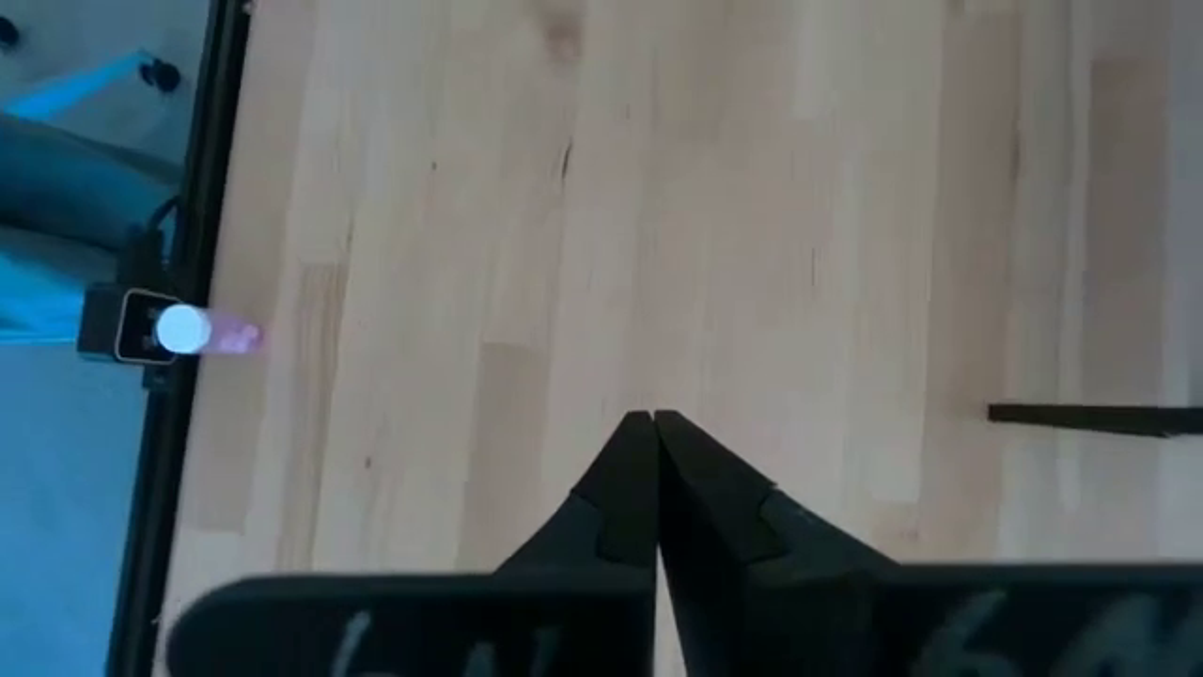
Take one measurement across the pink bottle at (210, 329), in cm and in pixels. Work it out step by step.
Physical size ≈ 6.4 cm
Endpoints: (155, 329), (258, 329)
Size in pixels = 258 - 155 = 103 px
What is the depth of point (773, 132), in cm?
39.7
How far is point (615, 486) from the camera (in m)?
0.07
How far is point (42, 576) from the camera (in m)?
1.25
